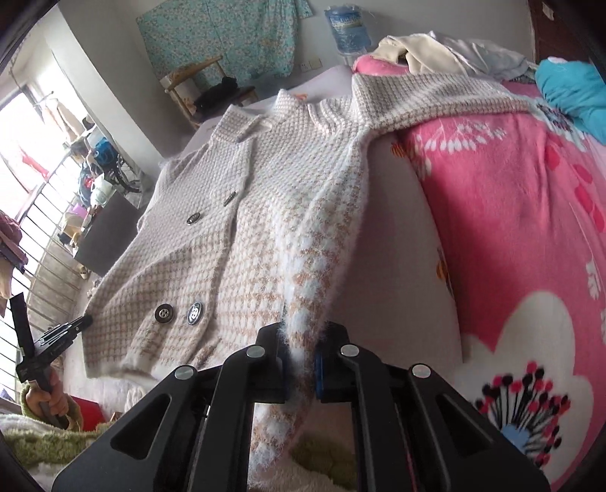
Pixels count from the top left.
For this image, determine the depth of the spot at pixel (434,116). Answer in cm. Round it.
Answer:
Roughly 26 cm from the viewpoint.
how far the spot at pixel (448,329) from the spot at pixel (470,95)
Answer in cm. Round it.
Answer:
Roughly 37 cm.
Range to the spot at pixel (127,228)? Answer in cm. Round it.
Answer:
The spot at pixel (127,228) sits about 125 cm away.
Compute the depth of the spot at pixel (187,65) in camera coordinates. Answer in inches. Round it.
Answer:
Around 49 in.
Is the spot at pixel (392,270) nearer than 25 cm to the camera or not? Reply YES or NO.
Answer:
YES
